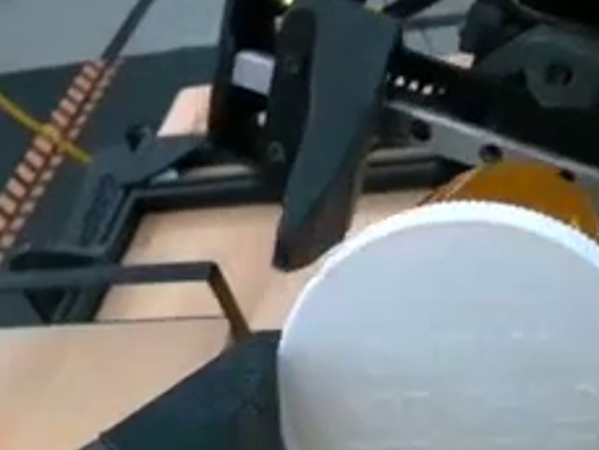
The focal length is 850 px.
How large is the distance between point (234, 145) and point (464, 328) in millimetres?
169

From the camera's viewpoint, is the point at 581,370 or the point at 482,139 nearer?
the point at 581,370

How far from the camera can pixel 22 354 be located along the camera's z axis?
407mm

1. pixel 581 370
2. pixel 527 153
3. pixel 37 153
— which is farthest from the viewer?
pixel 37 153

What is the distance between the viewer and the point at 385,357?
0.092 metres

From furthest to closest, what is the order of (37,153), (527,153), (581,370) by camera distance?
(37,153), (527,153), (581,370)

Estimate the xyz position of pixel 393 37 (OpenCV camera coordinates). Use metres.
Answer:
(0.023, -0.046, 0.205)

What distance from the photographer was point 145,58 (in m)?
2.715

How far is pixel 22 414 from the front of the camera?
1.242 ft

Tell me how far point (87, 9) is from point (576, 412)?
3220 mm

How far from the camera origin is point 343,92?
0.199m

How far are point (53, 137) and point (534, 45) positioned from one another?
239.4 centimetres

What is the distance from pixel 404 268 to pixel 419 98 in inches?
5.63

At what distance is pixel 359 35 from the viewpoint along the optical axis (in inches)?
8.09

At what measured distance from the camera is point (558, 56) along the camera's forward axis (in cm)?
20.9

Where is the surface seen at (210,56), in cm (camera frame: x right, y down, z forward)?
(-25.9, -51.0, 261.3)

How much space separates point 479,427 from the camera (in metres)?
0.091

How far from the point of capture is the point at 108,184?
0.719m

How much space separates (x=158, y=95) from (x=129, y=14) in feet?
2.024

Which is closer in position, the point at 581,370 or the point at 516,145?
the point at 581,370

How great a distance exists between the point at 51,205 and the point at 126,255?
65.54 inches

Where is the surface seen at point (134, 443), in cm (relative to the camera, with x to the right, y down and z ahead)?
(-1.4, 2.0, 7.8)

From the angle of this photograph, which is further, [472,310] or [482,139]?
[482,139]
